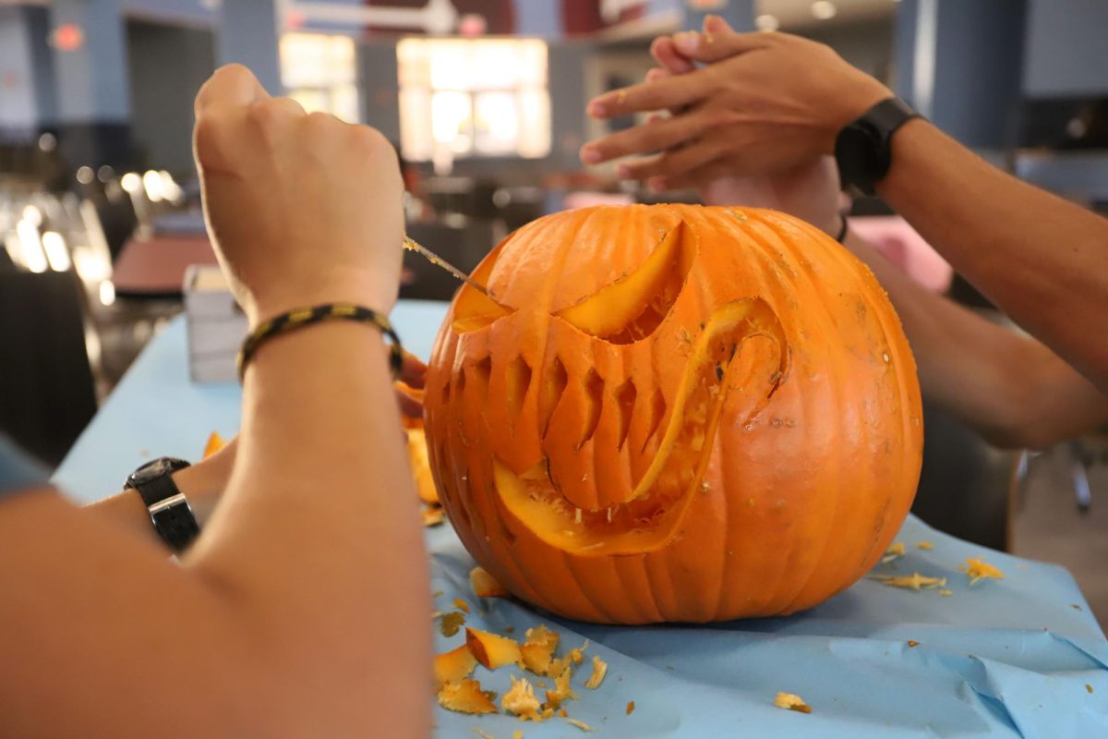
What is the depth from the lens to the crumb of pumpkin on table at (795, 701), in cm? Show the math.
Opposite edges: (773, 700), (812, 708)
True span across the line of sight ≈ 2.6 cm
Span in pixels = sqrt((812 - 773)^2 + (708 - 700)^2) = 40 px
Focal length ≈ 900 px
Depth = focal length * true span / span in pixels = 900 * 2.6 / 40 = 58.5 cm
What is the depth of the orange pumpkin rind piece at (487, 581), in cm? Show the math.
Opposite edges: (473, 567), (504, 597)
True span across the line of sight ≈ 3.7 cm
Span in pixels = sqrt((504 - 473)^2 + (597 - 567)^2) = 43 px
Depth = focal length * true span / span in pixels = 900 * 3.7 / 43 = 77.4 cm
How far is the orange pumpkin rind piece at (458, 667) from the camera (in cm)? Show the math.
Opposite edges: (435, 677), (476, 659)
True span across the line of sight ≈ 3.1 cm
Span in pixels = sqrt((476 - 435)^2 + (677 - 659)^2) = 45 px
Depth = focal length * true span / span in pixels = 900 * 3.1 / 45 = 62.0 cm
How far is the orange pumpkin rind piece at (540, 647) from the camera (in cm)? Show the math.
Opposite edges: (547, 627), (529, 670)
True span across the line of sight ≈ 3.5 cm
Span in pixels = sqrt((547 - 529)^2 + (670 - 627)^2) = 47 px
Depth = focal length * true span / span in pixels = 900 * 3.5 / 47 = 67.0 cm
